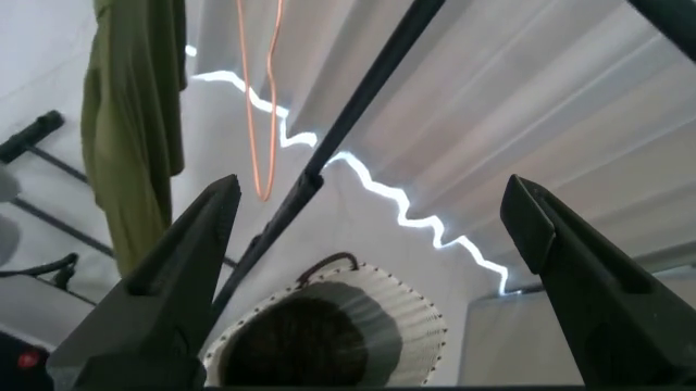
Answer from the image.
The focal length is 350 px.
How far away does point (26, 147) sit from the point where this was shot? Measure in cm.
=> 98.6
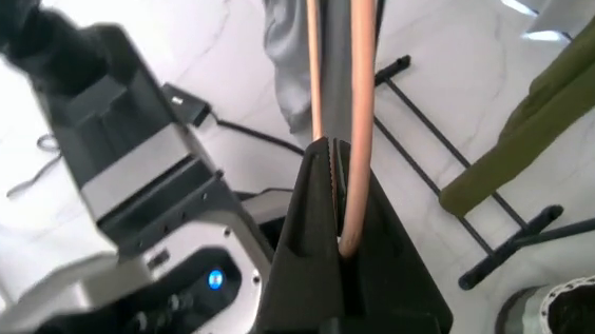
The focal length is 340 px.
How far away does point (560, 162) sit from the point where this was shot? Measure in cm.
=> 111.3
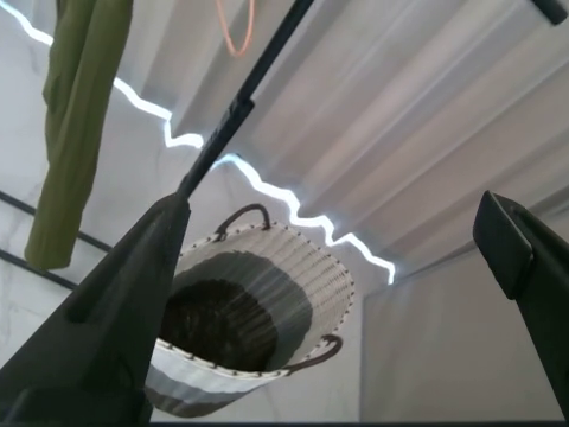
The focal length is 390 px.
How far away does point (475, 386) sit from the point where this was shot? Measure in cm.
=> 104.0
